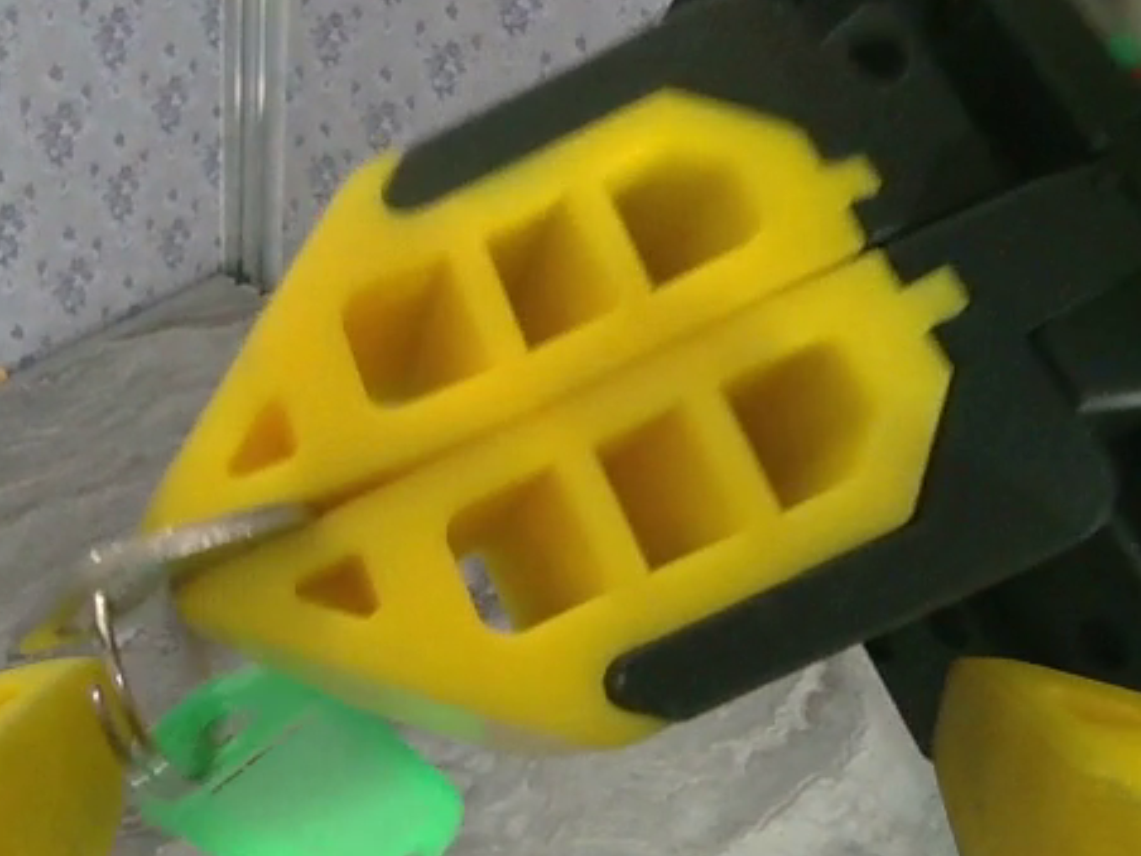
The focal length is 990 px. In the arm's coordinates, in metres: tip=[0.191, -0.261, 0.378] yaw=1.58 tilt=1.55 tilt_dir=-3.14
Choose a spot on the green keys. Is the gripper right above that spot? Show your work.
Green keys: at (304, 819)
Spot straight below the gripper: (531, 715)
Error right in the picture ≈ -0.020 m
Error up in the picture ≈ -0.010 m
Picture right, in the arm's axes = (cos(yaw), sin(yaw)) = (cos(1.58), sin(1.58)) = (-0.009, 1.000)
Picture up, in the arm's axes = (-sin(yaw), cos(yaw)) = (-1.000, -0.009)
Move = error right × picture right + error up × picture up = -0.020 × (-0.009, 1.000) + (-0.010) × (-1.000, -0.009) = (0.010, -0.020) m
New position = tip + move = (0.191, -0.261) + (0.010, -0.020) = (0.201, -0.281) m
Distance to move = √(0.010² + (-0.020)²) = 0.022 m
Lined up (within 0.02 m)? 0.022 ≥ 0.02, so no
